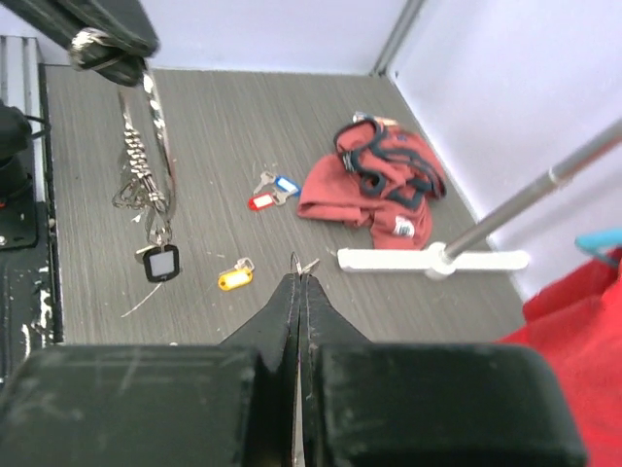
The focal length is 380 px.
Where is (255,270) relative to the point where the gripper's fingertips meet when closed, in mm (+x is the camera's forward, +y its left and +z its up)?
(401, 71, -30)

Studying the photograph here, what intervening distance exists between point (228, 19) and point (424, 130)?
468 mm

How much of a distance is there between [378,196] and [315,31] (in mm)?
424

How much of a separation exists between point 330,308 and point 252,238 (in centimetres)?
47.9

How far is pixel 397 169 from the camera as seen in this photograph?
0.642 m

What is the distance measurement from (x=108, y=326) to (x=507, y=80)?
74.2 cm

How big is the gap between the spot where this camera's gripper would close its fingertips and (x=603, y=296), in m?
0.209

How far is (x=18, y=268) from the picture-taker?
1.499 ft

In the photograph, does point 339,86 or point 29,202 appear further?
point 339,86

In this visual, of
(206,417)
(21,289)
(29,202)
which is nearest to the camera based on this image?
(206,417)

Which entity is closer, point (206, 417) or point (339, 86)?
point (206, 417)

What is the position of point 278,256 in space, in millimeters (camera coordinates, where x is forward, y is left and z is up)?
(574, 41, -28)

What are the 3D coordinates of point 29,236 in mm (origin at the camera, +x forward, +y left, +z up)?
(472, 345, 1)

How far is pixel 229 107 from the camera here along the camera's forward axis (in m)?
0.705

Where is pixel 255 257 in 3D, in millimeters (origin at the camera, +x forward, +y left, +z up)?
(561, 74, -29)

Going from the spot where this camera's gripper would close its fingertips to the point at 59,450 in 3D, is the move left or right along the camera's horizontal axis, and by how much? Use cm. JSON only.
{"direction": "left", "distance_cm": 1.7}

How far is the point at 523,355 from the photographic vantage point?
1.35 inches

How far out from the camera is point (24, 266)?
45.9 cm

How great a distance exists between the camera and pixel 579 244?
24.8 cm

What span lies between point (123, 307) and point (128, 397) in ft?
1.617

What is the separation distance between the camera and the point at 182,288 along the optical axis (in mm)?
505

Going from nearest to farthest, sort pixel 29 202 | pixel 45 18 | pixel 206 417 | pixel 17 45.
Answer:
pixel 206 417 → pixel 45 18 → pixel 29 202 → pixel 17 45

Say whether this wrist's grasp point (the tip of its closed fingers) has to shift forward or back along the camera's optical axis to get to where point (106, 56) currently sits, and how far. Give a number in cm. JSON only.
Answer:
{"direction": "back", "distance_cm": 3.1}

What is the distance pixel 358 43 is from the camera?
871 millimetres

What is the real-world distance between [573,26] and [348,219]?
441 millimetres

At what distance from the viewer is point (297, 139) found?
0.713 m

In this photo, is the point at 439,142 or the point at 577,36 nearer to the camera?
the point at 577,36
